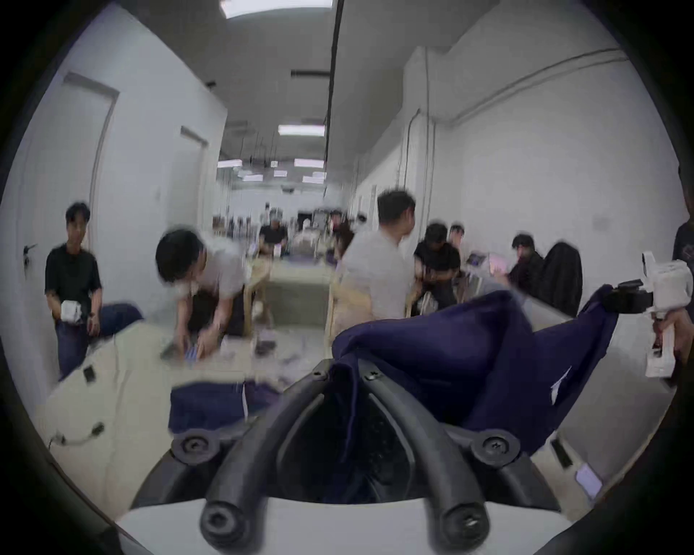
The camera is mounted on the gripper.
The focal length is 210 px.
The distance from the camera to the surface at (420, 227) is 139.7 inches.
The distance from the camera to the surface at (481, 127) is 83.6 inches.
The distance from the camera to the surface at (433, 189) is 134.0 inches.
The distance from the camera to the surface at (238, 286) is 39.7 inches.
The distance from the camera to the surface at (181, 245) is 25.7 inches.
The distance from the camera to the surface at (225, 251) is 35.4 inches.
